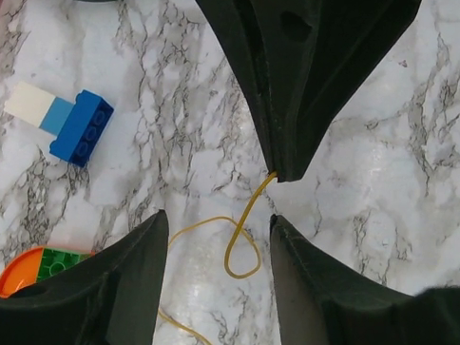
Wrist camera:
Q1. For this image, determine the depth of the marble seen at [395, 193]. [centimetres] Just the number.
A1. 33.6

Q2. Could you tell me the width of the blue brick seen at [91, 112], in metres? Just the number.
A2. 0.033

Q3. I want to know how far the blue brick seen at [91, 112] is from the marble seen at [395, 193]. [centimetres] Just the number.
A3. 28.0

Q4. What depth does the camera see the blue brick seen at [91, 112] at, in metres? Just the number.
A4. 0.323

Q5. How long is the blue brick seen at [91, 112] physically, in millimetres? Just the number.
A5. 62

